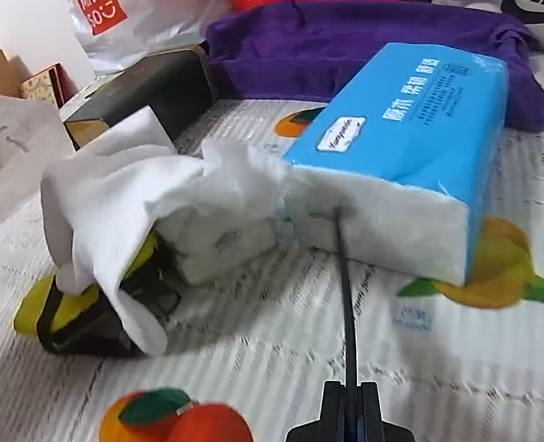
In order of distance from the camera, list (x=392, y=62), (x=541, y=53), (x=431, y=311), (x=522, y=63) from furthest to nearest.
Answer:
(x=541, y=53), (x=522, y=63), (x=392, y=62), (x=431, y=311)

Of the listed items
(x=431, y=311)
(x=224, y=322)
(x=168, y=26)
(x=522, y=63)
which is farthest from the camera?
(x=168, y=26)

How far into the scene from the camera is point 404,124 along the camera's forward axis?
167 millimetres

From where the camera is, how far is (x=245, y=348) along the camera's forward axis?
0.569ft

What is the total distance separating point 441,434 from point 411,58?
8.22 inches

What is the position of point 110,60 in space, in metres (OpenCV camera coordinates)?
(-0.271, -0.268, 0.568)

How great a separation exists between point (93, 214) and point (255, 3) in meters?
0.465

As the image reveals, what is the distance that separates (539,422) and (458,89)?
0.165 meters

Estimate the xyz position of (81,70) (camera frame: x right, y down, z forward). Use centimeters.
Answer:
(-46.9, -37.5, 81.9)

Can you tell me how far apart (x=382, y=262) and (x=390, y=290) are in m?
0.016

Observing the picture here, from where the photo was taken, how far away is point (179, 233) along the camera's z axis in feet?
0.610

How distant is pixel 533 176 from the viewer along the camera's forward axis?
0.670 feet

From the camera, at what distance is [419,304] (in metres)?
0.164

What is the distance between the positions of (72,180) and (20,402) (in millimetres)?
138

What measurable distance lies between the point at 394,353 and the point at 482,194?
0.082m

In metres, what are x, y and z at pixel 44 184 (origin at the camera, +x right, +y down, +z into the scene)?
(-0.119, -0.024, 0.179)

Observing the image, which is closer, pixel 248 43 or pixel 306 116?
pixel 306 116

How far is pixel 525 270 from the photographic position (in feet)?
0.528

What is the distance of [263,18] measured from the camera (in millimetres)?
485

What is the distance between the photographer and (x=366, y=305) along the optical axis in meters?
0.171

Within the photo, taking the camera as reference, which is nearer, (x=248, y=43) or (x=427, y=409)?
(x=427, y=409)

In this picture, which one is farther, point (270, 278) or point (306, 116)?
point (306, 116)

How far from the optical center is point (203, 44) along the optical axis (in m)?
0.431
